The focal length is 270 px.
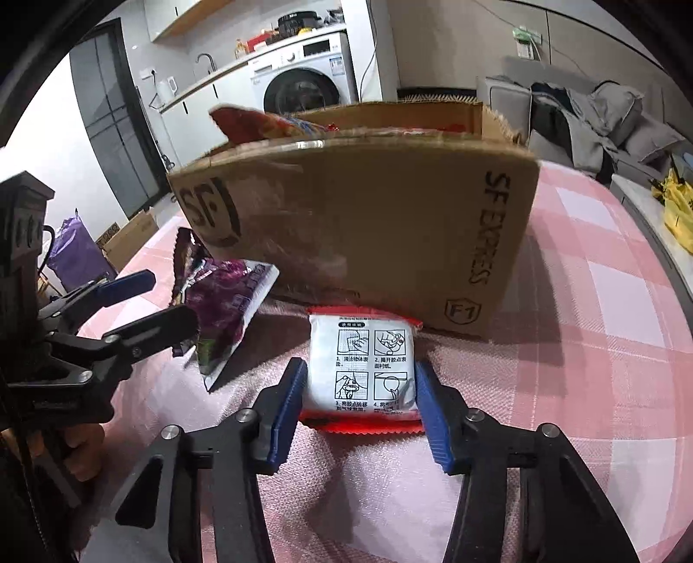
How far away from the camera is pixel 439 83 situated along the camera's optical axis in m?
1.381

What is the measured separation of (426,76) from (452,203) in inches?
81.71

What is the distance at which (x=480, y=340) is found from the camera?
15.5cm

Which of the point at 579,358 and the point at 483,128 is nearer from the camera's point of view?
the point at 579,358

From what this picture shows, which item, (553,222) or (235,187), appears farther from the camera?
(553,222)

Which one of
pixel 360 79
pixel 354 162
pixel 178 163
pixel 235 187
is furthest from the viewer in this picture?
pixel 178 163

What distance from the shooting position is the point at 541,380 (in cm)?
12.9

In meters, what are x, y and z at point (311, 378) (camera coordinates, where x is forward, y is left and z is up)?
(0.114, 0.021, -0.035)

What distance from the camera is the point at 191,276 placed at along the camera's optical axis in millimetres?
149

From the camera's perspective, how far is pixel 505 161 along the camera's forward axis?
0.232ft

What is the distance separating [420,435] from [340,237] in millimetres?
109

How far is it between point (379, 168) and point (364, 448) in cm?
13.2

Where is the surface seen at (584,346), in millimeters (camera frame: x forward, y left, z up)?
(134, -158, -33)

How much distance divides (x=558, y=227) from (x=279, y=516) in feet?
1.109

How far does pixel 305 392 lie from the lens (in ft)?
0.367

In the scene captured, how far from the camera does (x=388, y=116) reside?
0.678 feet

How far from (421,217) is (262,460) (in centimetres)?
10.2

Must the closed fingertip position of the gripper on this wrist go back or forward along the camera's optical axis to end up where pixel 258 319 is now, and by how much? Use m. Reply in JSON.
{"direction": "forward", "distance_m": 0.061}

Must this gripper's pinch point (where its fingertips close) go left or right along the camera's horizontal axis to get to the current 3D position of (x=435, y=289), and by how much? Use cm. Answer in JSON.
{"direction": "right", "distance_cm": 3.7}

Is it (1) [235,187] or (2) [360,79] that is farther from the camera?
(2) [360,79]

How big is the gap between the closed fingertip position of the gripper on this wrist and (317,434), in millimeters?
45

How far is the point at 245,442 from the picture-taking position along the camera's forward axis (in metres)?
0.065

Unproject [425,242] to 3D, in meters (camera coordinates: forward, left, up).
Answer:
(0.111, -0.029, 0.025)

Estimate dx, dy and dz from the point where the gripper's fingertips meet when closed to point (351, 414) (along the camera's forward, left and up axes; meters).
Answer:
(-0.019, 0.004, -0.014)

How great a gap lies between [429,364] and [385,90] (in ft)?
5.781

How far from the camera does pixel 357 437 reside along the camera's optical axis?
129 mm

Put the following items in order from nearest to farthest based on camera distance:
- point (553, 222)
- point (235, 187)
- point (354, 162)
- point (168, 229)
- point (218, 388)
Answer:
point (354, 162) < point (235, 187) < point (218, 388) < point (553, 222) < point (168, 229)
